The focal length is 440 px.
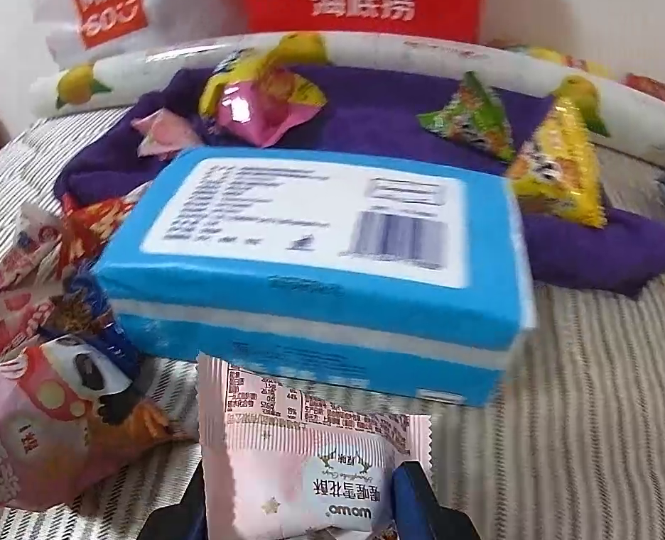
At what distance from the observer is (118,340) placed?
17.5 centimetres

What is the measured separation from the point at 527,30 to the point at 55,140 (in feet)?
1.80

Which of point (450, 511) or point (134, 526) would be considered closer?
point (450, 511)

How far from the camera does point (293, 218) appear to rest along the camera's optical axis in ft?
0.51

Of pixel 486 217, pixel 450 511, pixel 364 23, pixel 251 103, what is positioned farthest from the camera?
pixel 364 23

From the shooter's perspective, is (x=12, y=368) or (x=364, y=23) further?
(x=364, y=23)

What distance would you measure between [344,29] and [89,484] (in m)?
0.42

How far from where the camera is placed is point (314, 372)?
167mm

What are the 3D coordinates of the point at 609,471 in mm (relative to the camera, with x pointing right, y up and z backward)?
(118, -77, -141)

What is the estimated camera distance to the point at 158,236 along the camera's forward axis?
0.505 feet

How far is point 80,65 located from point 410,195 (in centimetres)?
43.8

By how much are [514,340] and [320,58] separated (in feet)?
1.05

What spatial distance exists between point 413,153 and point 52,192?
28.8 cm

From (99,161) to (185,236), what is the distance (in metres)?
0.16

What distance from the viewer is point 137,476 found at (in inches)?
5.57

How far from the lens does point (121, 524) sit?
127 millimetres

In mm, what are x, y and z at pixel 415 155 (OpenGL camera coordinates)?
(60, 84, -306)

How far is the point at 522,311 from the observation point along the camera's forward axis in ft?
0.42

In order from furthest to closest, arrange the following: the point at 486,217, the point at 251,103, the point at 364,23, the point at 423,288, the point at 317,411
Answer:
the point at 364,23, the point at 251,103, the point at 486,217, the point at 423,288, the point at 317,411

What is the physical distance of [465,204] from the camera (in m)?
0.16

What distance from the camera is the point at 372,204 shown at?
0.528ft

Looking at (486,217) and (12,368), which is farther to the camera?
(486,217)

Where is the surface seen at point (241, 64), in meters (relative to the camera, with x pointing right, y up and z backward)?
(-0.063, 0.154, -0.292)
